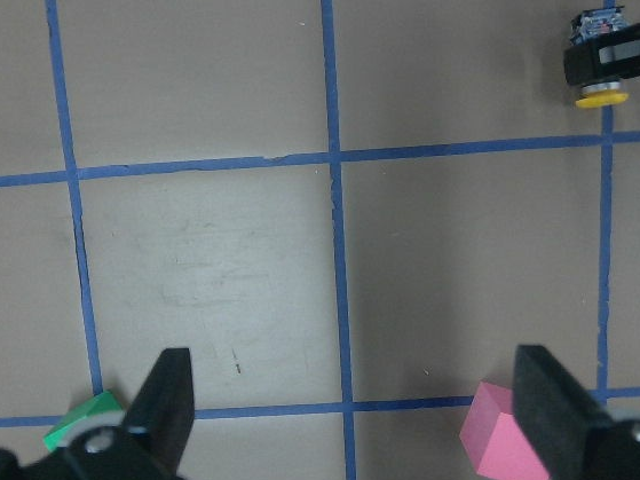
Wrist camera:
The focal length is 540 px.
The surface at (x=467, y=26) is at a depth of 45.5 centimetres.
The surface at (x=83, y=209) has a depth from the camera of 48.5 centimetres.
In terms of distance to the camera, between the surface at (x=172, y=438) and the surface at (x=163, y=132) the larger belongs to the surface at (x=163, y=132).
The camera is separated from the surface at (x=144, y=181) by 48.0 centimetres.
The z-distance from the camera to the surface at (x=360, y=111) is 46.8 centimetres.
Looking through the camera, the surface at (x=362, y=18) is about 45.4 centimetres away.
